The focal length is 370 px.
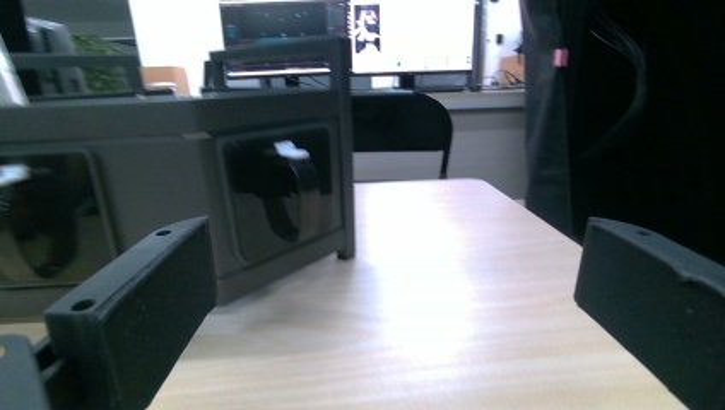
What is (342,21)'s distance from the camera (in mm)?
1778

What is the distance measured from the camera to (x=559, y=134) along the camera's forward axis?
126.0 centimetres

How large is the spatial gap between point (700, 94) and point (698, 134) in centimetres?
10.8

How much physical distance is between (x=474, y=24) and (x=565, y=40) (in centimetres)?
62.0

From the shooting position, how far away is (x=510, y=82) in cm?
184.4

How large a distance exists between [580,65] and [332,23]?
43.60 inches

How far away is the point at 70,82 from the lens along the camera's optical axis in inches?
71.53

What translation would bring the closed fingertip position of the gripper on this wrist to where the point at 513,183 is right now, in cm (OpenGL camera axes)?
(70.9, 10.7, -164.5)

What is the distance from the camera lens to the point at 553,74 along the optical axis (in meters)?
1.248

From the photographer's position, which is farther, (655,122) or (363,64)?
(363,64)

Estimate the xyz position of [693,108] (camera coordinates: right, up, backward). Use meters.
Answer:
(0.942, 0.275, -1.051)

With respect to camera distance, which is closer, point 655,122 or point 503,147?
point 655,122

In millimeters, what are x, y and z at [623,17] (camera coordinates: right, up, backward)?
(831, 596, -1174)

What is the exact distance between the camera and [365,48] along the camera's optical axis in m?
1.805

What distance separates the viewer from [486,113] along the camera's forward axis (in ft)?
5.430

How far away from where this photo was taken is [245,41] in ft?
5.938

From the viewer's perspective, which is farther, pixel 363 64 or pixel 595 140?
pixel 363 64

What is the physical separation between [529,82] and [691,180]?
1.908 feet

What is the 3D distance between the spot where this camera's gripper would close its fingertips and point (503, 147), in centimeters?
173.2

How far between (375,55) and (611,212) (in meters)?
1.220

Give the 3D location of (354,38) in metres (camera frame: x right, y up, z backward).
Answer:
(-0.034, 0.806, -1.795)

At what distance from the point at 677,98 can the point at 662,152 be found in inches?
6.34

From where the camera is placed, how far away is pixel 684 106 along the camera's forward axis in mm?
1067
